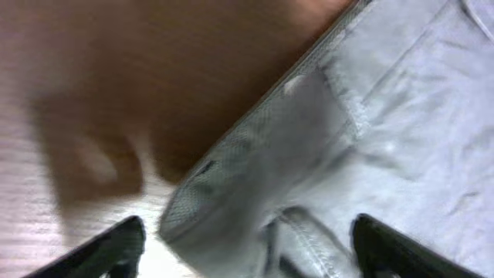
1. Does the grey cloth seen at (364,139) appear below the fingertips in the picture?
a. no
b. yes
a. no
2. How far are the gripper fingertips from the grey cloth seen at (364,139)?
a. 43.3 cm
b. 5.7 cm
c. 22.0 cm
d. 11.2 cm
d. 11.2 cm
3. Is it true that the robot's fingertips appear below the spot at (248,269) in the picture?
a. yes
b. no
b. no
